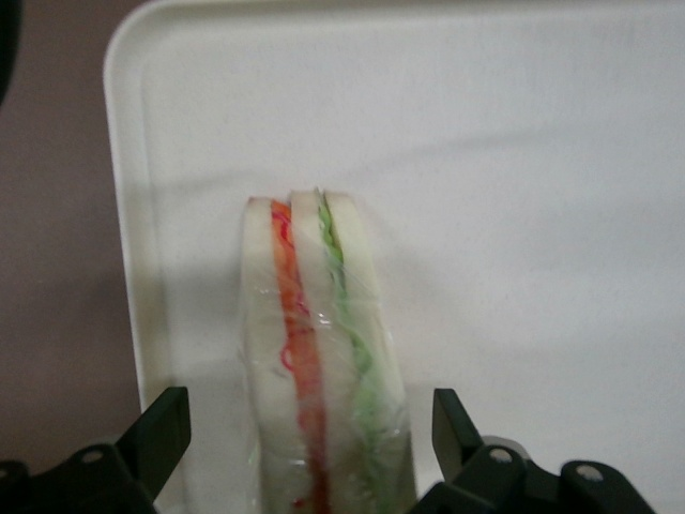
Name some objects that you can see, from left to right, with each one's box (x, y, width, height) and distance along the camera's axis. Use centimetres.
- white tray: [105, 1, 580, 513]; 19.3 cm
- wrapped sandwich: [242, 192, 173, 322]; 13.2 cm

